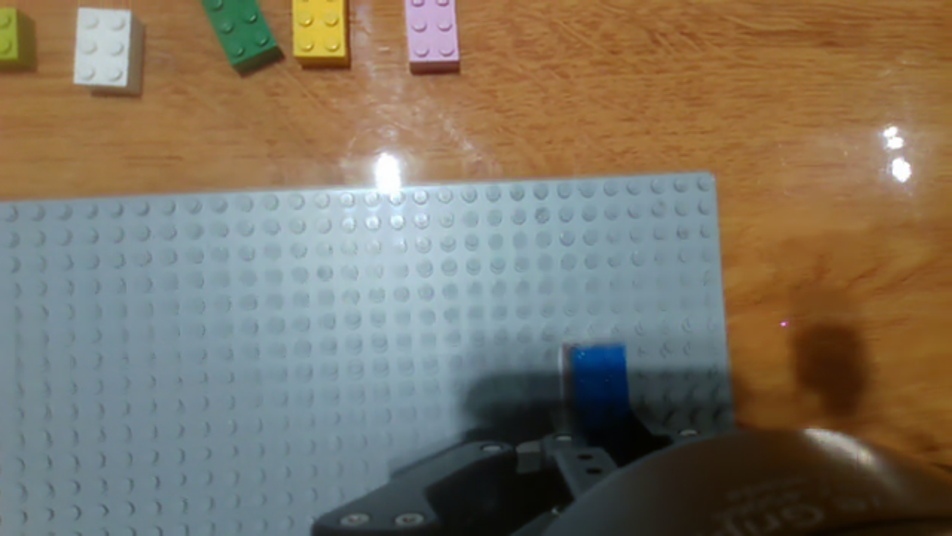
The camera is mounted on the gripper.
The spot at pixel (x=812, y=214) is 0.0 inches above the tabletop.
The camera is 8.8 inches above the tabletop.
